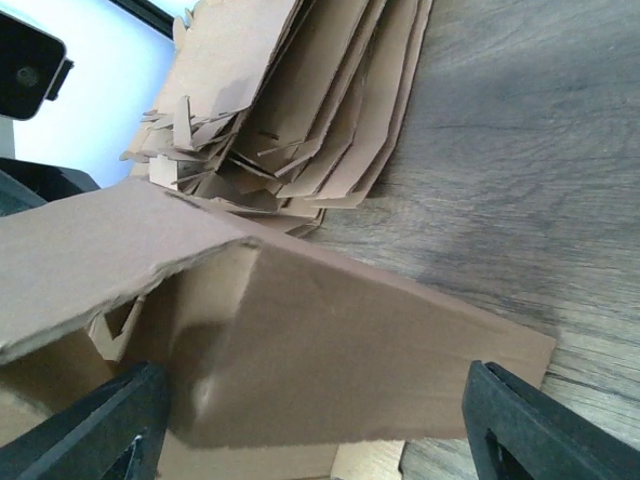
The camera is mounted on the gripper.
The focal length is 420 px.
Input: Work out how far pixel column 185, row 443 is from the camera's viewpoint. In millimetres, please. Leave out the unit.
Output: 91
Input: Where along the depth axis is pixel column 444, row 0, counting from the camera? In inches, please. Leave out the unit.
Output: 13.1
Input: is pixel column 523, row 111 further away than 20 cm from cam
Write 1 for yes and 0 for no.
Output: 1
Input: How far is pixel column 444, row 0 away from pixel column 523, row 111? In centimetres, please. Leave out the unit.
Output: 13.9
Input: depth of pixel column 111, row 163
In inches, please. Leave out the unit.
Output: 30.0
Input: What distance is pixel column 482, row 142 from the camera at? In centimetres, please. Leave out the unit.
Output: 27.0
